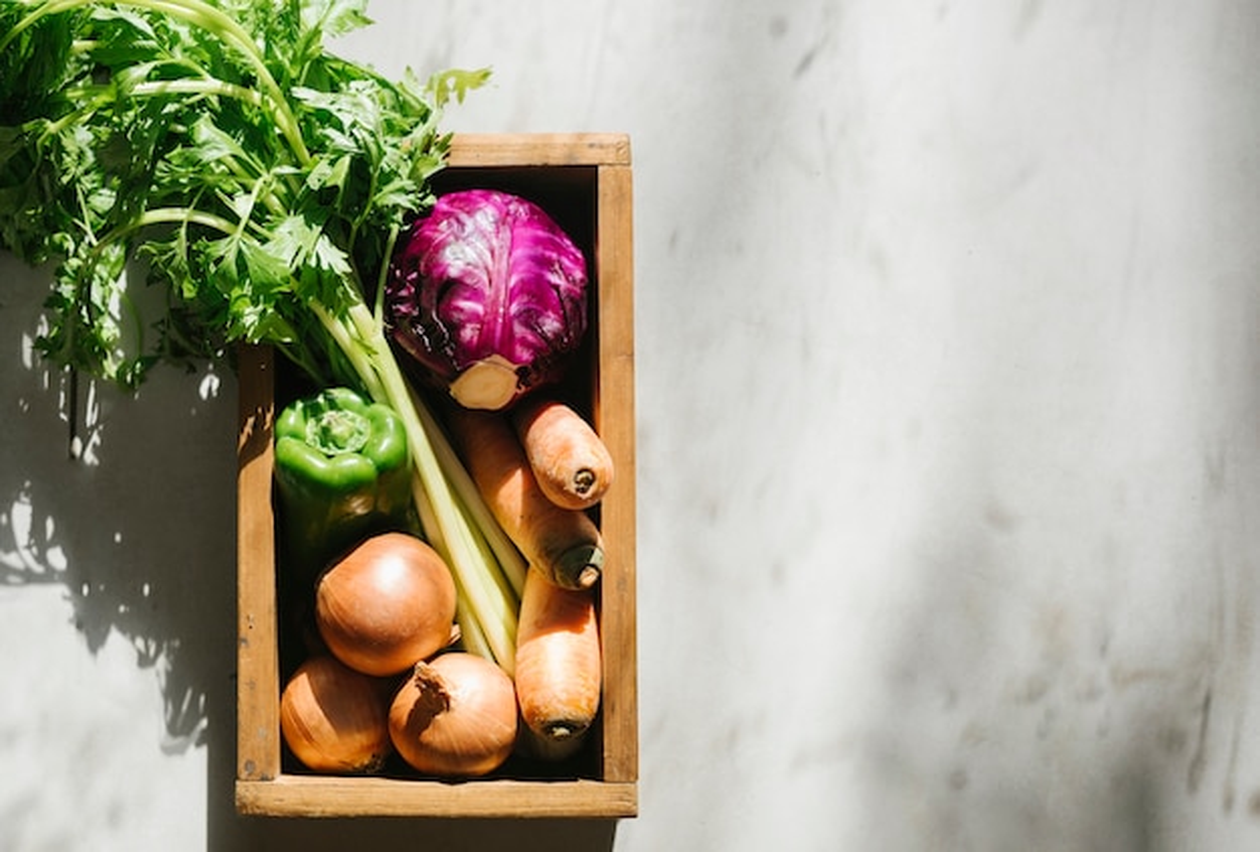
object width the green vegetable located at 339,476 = 7.6 cm
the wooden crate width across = 22.7 cm
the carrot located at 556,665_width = 4.7 cm
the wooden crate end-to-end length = 39.7 cm
